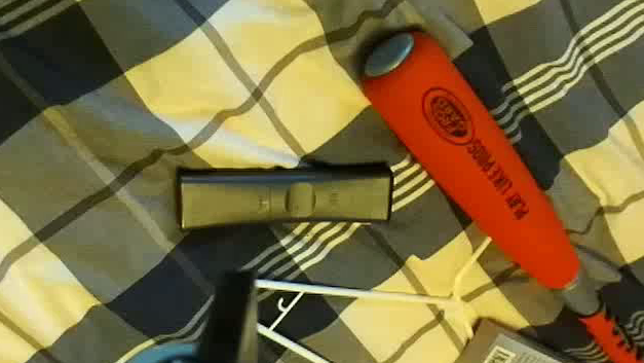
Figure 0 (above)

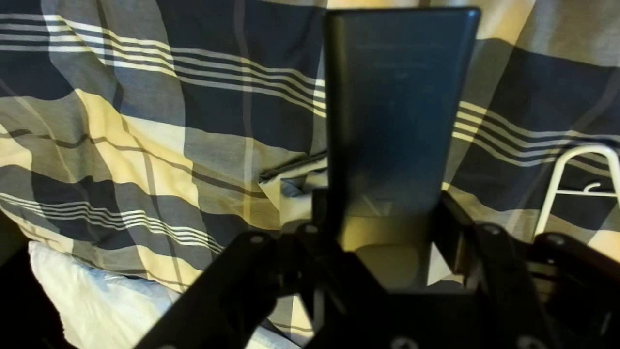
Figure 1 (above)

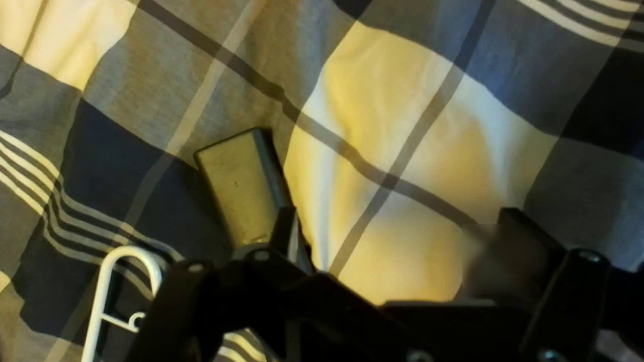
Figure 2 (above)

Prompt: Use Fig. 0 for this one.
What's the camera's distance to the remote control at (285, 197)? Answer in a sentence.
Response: I'd estimate 65.3 centimetres.

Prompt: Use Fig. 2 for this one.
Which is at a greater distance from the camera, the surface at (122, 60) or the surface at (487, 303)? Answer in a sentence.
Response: The surface at (122, 60) is further.

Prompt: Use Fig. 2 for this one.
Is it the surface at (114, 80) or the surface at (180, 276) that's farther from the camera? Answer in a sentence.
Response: That would be the surface at (114, 80).

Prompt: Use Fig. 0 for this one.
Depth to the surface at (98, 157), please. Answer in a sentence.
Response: It's 59.8 centimetres away.

